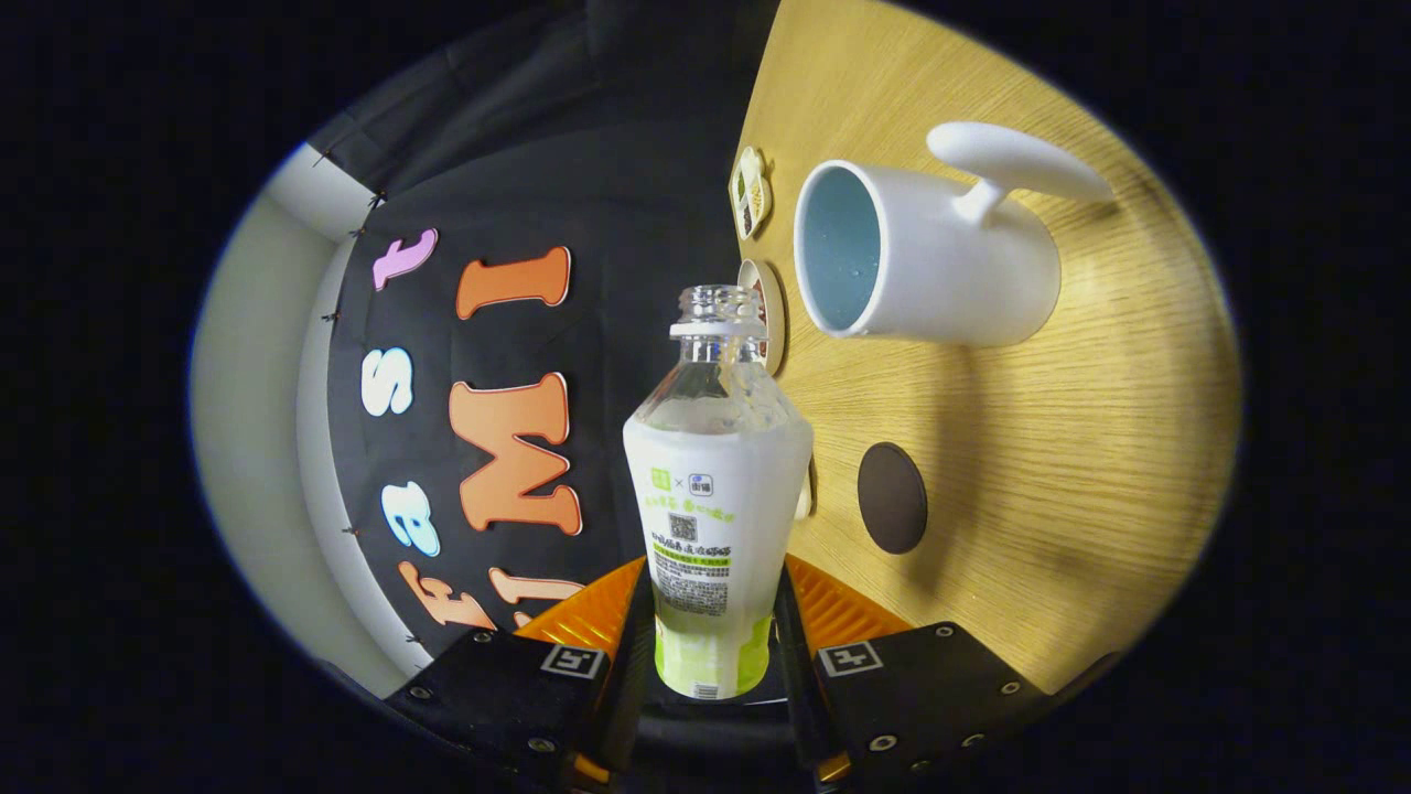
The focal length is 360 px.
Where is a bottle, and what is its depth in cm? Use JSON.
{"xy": [715, 496], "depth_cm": 9.3}
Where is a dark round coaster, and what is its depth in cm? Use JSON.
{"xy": [893, 497], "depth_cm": 25.7}
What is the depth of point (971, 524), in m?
0.170
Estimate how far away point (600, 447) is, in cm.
66.9
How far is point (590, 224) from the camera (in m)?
0.698
